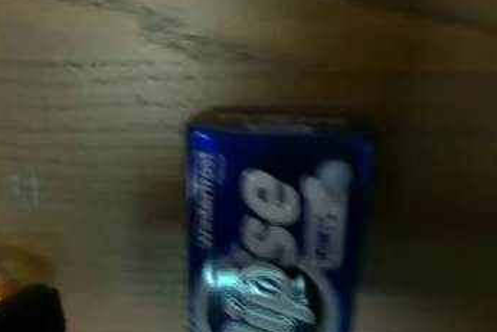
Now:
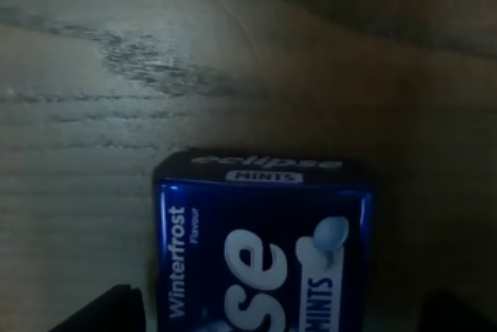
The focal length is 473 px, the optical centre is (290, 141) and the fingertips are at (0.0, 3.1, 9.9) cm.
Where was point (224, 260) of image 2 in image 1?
[244, 198]
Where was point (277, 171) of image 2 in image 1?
[291, 124]
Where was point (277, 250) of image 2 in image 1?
[290, 190]
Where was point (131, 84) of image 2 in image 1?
[164, 51]
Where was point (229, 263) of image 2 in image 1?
[249, 200]
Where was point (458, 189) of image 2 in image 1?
[449, 144]
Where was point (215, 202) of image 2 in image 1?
[238, 148]
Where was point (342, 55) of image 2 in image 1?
[348, 26]
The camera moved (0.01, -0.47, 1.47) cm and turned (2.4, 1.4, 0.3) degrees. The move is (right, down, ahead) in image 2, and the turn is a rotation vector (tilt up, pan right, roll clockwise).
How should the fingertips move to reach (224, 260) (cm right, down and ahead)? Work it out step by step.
Same point in image 1: (244, 198)
Lens distortion: small
Corrected for the turn = (244, 198) rotated by (-2.4, -1.4, -0.3) degrees = (232, 219)
Shift in y = 219 − 260 = -41 px
Pixels from centre = 219 − 141 = 78 px
Depth = (focal length × move down − pixels from centre × move ahead) / shift = (473 × (-0.47) − 78 × 1.47) / (-41) = (-222.31 − 114.66) / (-41) = -336.97 / (-41) = 8.2 cm
Right of the camera = (x − centre x) × depth / focal length = (224 − 290) × 8.2 / 473 = -1.1 cm
Down from the camera = (y − centre y) × depth / focal length = (260 − 141) × 8.2 / 473 = 2.1 cm
From the fingertips = (right, down, depth) − fingertips = (-1.1, 2.1, 8.2) − (0.0, 3.1, 9.9) = (-1.1, -1.0, -1.7) cm
Is that point where the fingertips would close? maybe
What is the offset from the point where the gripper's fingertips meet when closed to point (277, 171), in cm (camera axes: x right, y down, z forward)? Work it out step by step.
Same point in image 1: (291, 124)
Lens distortion: small
Corrected for the turn = (291, 124) rotated by (-2.4, -1.4, -0.3) degrees = (279, 144)
Shift in y = 144 − 171 = -27 px
Pixels from centre = 144 − 141 = 3 px
Depth = (focal length × move down − pixels from centre × move ahead) / shift = (473 × (-0.47) − 3 × 1.47) / (-27) = (-222.31 − 4.41) / (-27) = -226.72 / (-27) = 8.4 cm
Right of the camera = (x − centre x) × depth / focal length = (277 − 290) × 8.4 / 473 = -0.2 cm
Down from the camera = (y − centre y) × depth / focal length = (171 − 141) × 8.4 / 473 = 0.5 cm
From the fingertips = (right, down, depth) − fingertips = (-0.2, 0.5, 8.4) − (0.0, 3.1, 9.9) = (-0.2, -2.6, -1.5) cm
Is that point where the fingertips would close? no
